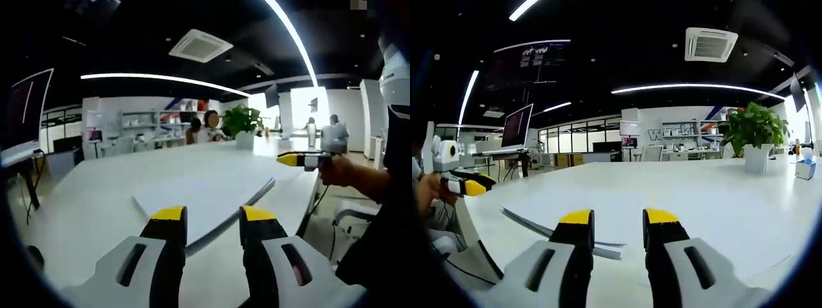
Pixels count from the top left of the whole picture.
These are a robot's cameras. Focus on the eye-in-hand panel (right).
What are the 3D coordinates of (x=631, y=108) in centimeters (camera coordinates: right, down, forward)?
(61.4, -180.7, 543.5)

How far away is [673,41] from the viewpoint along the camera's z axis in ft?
5.209

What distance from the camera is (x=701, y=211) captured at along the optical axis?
0.696 feet

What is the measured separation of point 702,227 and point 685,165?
2.431 feet

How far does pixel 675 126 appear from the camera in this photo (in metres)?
4.894

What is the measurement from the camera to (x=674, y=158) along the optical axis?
2.616 m

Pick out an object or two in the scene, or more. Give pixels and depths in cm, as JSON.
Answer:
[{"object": "sheets", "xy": [542, 224], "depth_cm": 16.9}]

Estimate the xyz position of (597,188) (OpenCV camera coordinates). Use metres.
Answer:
(-0.065, 0.119, 0.428)

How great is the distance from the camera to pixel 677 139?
485.9cm

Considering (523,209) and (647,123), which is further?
(647,123)

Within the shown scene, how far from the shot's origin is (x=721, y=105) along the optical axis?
4.149 metres

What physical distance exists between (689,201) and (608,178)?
37.0 cm

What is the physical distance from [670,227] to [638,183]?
0.415 m

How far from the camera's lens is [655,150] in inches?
85.81

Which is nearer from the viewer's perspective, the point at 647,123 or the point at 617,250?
the point at 617,250

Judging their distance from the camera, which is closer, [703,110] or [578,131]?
[703,110]

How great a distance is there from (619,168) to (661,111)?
4.867 m

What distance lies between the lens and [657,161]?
1.082m
